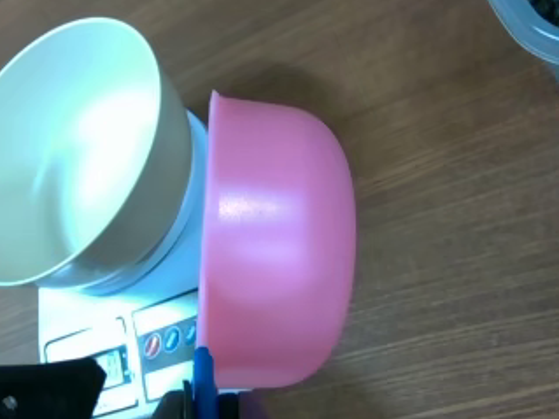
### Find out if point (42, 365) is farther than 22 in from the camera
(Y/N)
N.

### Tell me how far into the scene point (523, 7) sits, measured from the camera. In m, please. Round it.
0.25 m.

